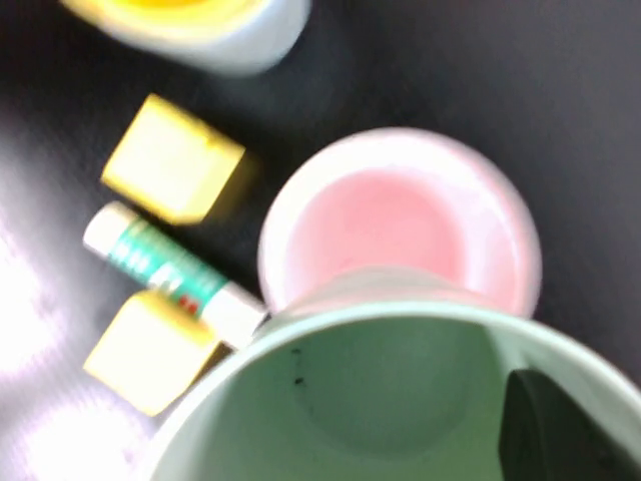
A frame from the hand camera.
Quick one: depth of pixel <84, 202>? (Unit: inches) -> About 11.0 in.
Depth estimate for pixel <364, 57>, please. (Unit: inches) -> 10.3 in, roughly.
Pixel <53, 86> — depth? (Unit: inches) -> Estimated at 10.9 in.
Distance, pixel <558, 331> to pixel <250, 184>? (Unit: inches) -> My estimate is 5.8 in.
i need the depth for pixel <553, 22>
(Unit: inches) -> Its depth is about 9.9 in.
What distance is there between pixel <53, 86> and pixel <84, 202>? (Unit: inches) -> About 2.1 in, straight-line.
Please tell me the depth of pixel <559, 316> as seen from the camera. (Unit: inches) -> It's about 10.3 in away.
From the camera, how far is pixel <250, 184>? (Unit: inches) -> About 10.7 in.
